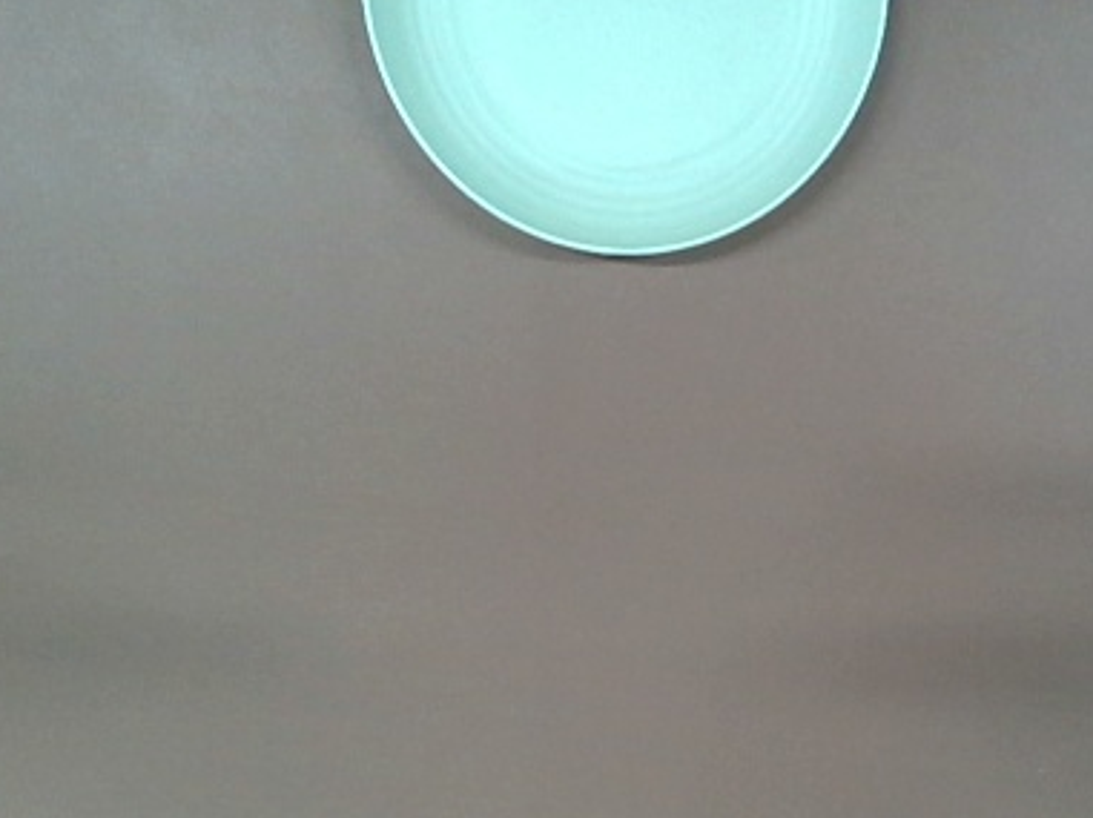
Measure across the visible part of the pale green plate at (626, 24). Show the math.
Physical span: about 22.0 cm
Opposite edges: (374, 43), (879, 43)
Span in pixels = 879 - 374 = 505 px
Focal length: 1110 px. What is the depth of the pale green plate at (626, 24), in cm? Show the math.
Depth = focal length * physical span / span in pixels = 1110 * 22.0 / 505 = 48.4 cm
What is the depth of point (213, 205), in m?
0.516
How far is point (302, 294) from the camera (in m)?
0.527
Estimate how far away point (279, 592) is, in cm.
56.5
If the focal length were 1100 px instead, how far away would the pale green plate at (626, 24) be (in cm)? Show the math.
Depth = focal length * physical span / span in pixels = 1100 * 22.0 / 505 = 47.9 cm
